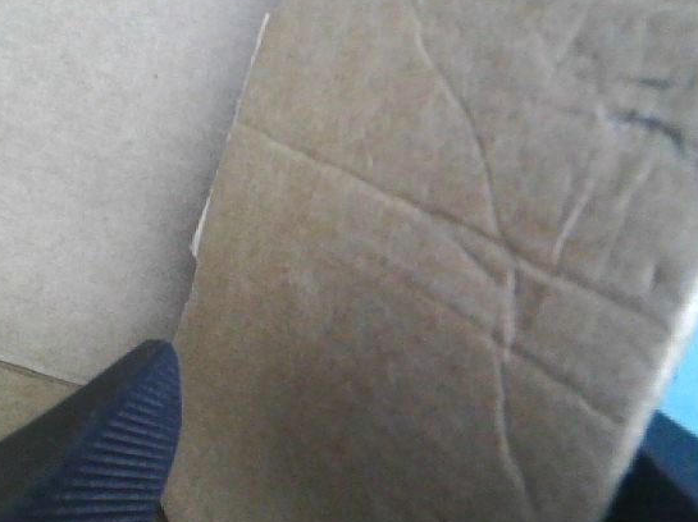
finger alignment to the box @ column 455, row 266 = Right 0.6 inches; up 1.3 inches.
viewer distance to the box @ column 455, row 266 = 3.9 inches.
